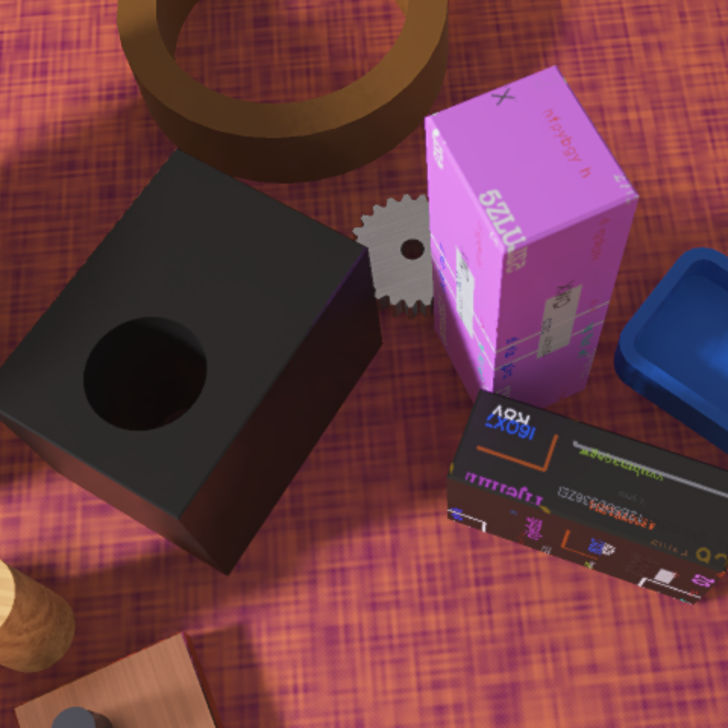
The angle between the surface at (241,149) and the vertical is 0°.
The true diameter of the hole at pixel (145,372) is 28mm.
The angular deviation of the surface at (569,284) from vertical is 0°.
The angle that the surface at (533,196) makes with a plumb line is 90°.
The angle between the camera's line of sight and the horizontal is 67°.
